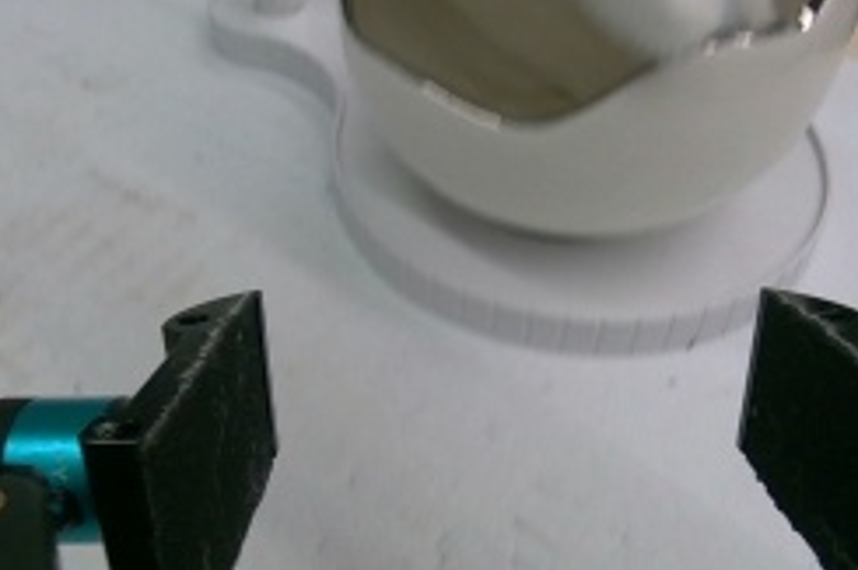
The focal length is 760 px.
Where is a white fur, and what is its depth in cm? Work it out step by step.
Pixel: (663, 8)
Opposite edges: (586, 10), (772, 10)
Size in the image = 772 - 586 = 186 px
Physical size ≈ 3.8 cm
Depth = focal length × physical size / size in the image = 760 × 3.8 / 186 = 15.5 cm
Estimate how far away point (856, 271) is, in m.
0.242
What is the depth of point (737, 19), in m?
0.153
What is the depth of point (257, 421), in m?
0.108
